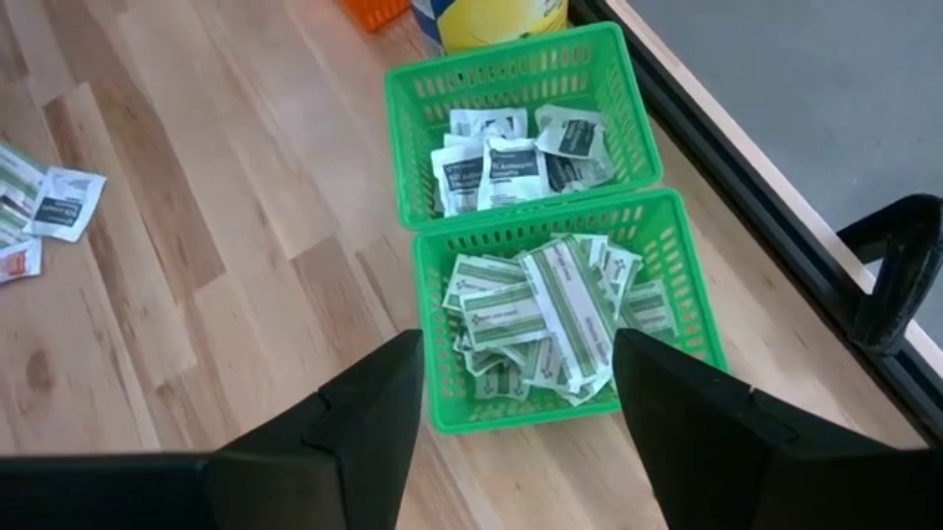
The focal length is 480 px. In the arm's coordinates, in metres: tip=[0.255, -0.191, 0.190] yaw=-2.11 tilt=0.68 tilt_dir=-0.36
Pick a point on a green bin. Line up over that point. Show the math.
Green bin: pixel (693, 318)
Going straight down, the gripper lands at: (541, 385)
Gap right in the image ≈ 0.082 m
Gap up in the image ≈ 0.034 m
Image right, in the arm's axes = (cos(yaw), sin(yaw)) = (cos(-2.11), sin(-2.11)) = (-0.513, -0.858)
Image up, in the arm's axes = (-sin(yaw), cos(yaw)) = (0.858, -0.513)
Move = gap right × image right + gap up × image up = 0.082 × (-0.513, -0.858) + 0.034 × (0.858, -0.513) = (-0.013, -0.088) m
New position = tip + move = (0.255, -0.191) + (-0.013, -0.088) = (0.242, -0.279) m
Length of the move = √((-0.013)² + (-0.088)²) = 0.089 m
Lined up before the move (within 0.02 m)? 0.089 ≥ 0.02, so no
